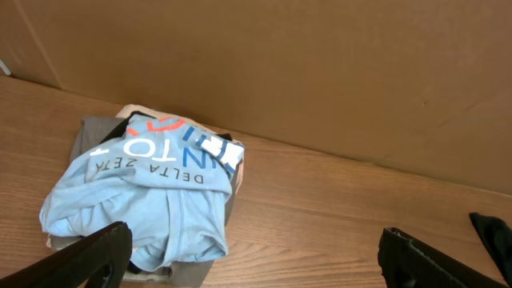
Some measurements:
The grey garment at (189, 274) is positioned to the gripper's left.
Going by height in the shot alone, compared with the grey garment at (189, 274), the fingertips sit higher.
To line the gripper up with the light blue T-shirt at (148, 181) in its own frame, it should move 13.6 centimetres to the left and 11.2 centimetres down.
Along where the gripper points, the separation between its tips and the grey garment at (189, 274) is 20.9 centimetres.
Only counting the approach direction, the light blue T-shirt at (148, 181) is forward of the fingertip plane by 20.0 centimetres.
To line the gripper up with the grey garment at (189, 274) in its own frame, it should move 10.8 centimetres to the left and 29.7 centimetres down.
